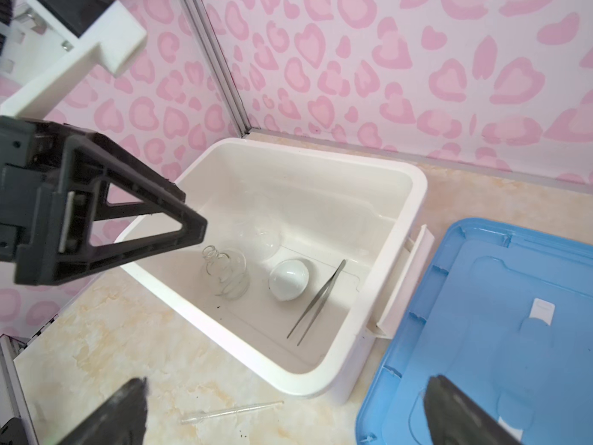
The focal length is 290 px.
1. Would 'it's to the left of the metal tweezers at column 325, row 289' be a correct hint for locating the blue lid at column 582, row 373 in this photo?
no
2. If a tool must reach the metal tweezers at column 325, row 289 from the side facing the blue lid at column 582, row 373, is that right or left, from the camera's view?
right
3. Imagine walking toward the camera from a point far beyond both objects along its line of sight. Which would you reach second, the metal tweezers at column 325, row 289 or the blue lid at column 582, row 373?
the blue lid
